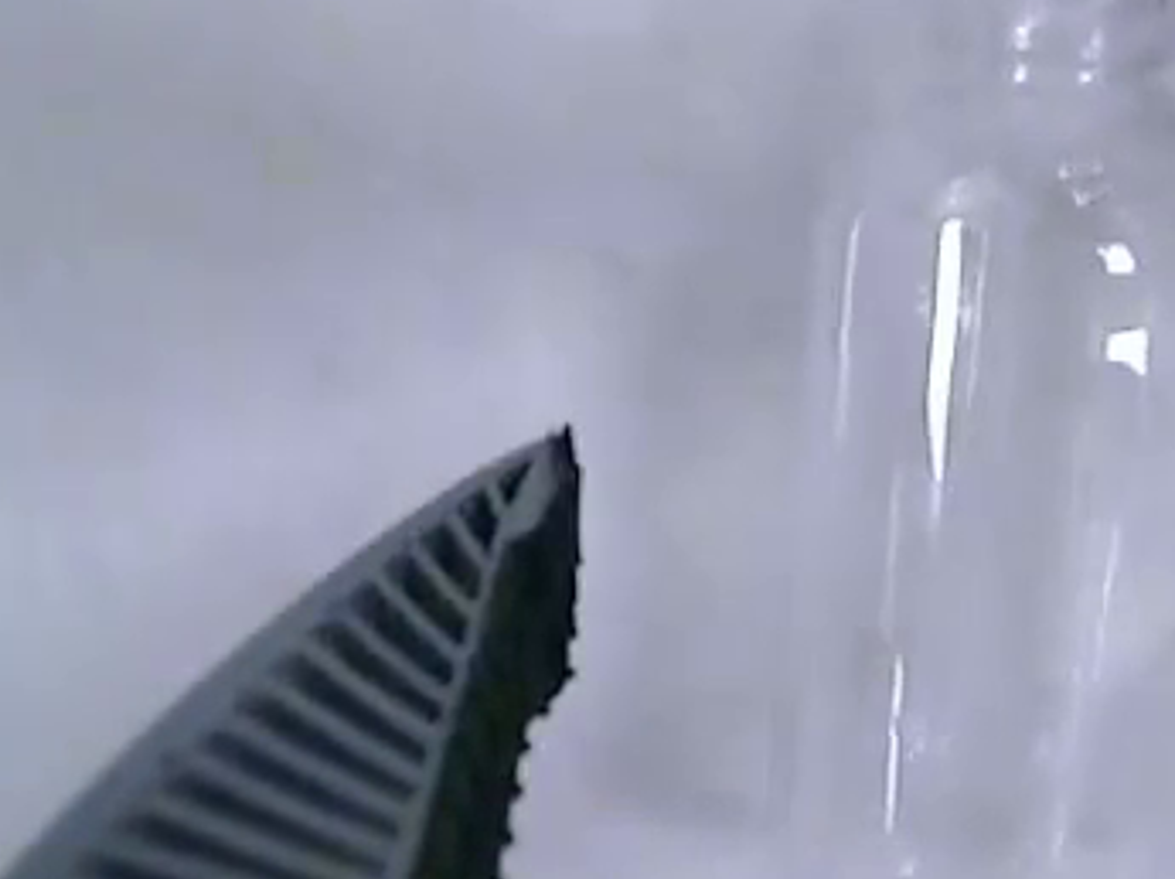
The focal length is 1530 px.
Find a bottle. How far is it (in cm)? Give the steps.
Pixel: (985, 441)
Opposite edges: (810, 475), (1135, 509)
Size in pixels = √((1135 − 810)² + (509 − 475)²) = 327 px
Actual size ≈ 3.6 cm
Distance = focal length × actual size / size in pixels = 1530 × 3.6 / 327 = 16.8 cm
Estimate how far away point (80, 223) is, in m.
0.165
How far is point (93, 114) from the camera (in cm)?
16.2
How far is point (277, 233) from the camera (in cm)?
16.4
